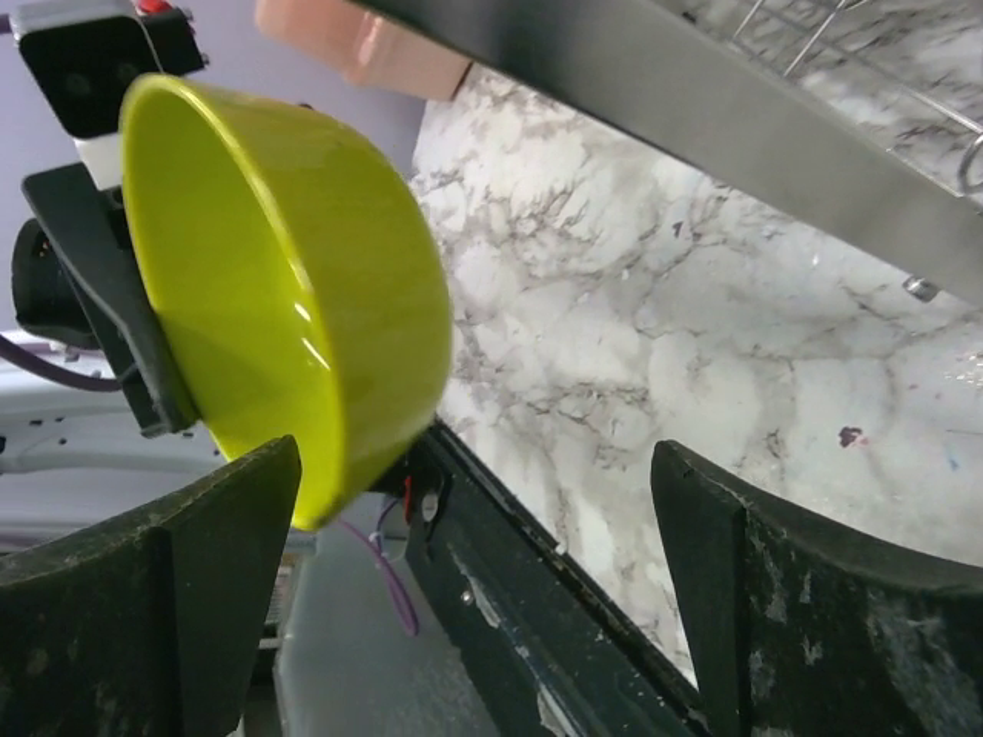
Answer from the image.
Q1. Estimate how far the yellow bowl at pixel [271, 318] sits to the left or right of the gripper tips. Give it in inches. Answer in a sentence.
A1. The lateral move that lines the hand up with the yellow bowl at pixel [271, 318] is 2.7 inches left.

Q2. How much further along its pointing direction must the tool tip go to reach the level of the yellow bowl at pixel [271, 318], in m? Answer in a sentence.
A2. The forward distance from the fingertips along the tool axis to the yellow bowl at pixel [271, 318] is 0.061 meters.

